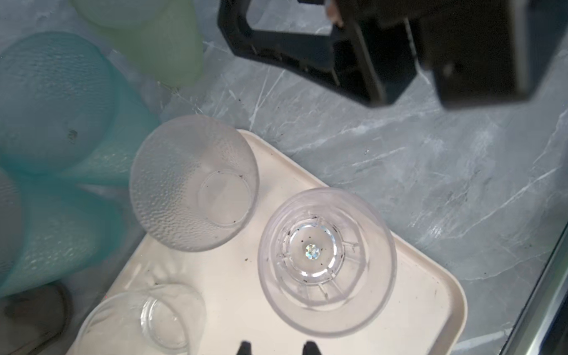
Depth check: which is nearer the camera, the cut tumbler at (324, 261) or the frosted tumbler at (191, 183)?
The frosted tumbler

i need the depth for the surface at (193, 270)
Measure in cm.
Roughly 25.1 cm

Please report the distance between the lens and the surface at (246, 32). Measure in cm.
Roughly 11.1 cm

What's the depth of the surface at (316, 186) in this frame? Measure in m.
Roughly 0.262 m

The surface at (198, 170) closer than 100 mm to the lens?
No

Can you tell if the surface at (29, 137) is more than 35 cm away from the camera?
No

